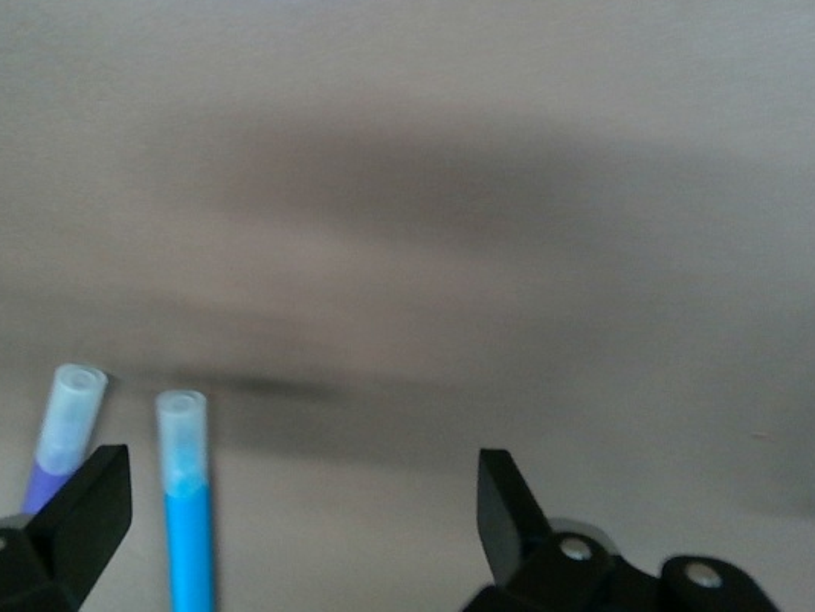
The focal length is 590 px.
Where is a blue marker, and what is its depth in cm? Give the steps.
Location: (182, 409)
Opposite edges: (166, 502), (210, 500)
Apparent size = √((210 - 166)² + (502 - 500)²) = 44 px
Actual size ≈ 1.5 cm
Distance from the camera = focal length × actual size / apparent size = 590 × 1.5 / 44 = 20.1 cm
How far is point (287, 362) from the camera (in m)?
0.200
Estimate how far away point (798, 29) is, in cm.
16.7
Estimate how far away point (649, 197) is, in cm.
18.3
